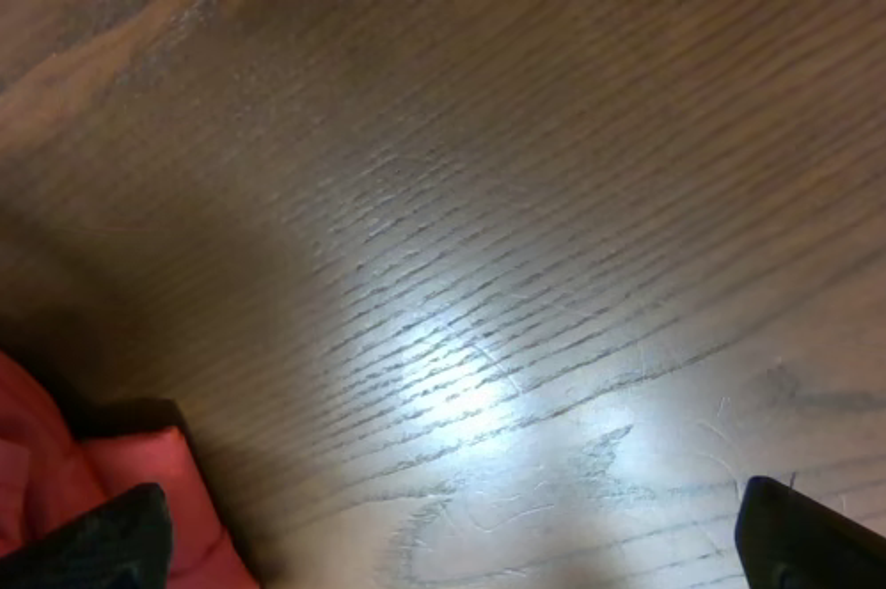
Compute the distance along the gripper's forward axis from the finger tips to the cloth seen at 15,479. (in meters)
About 0.077 m, forward only.
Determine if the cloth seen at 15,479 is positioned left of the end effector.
yes
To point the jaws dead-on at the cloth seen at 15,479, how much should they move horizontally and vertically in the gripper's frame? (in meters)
You'd move 0.145 m left and 0.057 m down.
